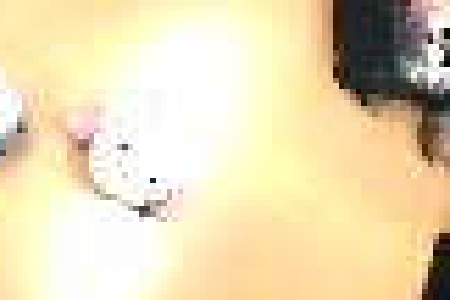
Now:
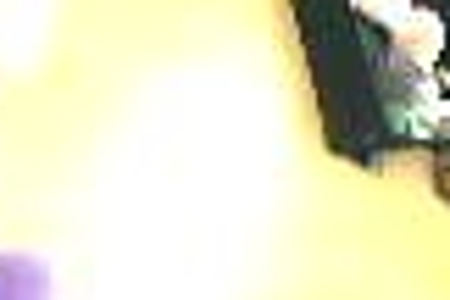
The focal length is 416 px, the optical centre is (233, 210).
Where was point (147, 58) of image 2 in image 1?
out of view
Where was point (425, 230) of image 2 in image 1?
[402, 179]
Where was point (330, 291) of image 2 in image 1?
[312, 206]
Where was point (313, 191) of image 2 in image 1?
[313, 115]
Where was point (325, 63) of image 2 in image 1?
[347, 4]
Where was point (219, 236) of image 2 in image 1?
[228, 129]
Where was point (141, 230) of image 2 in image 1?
[162, 105]
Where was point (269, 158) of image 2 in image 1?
[283, 73]
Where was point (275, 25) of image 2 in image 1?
out of view
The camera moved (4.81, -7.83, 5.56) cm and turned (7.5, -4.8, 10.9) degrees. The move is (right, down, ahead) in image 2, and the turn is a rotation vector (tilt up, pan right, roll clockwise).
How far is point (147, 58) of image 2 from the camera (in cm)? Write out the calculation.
Match in image 1: out of view, so can't triangulate
Depth ≈ 56.0 cm
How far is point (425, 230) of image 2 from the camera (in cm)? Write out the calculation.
Match in image 1: (402, 179)
Lens distortion: too large to triangulate
Depth ≈ 84.0 cm
